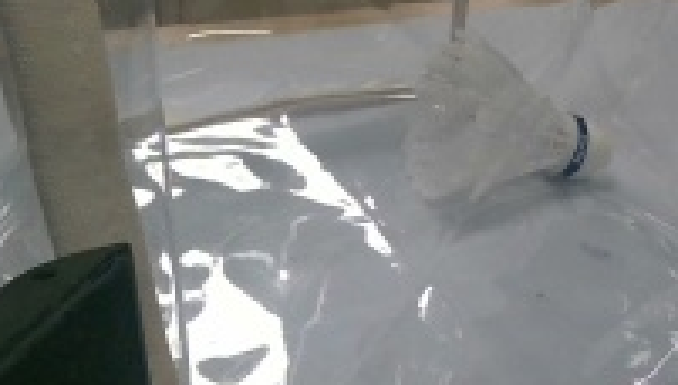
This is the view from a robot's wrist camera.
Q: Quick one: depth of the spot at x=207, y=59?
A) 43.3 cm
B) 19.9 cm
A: A
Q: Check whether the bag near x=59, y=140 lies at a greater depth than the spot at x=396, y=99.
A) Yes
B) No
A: B
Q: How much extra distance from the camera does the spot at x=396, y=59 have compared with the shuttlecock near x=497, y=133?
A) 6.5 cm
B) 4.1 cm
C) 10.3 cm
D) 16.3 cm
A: C
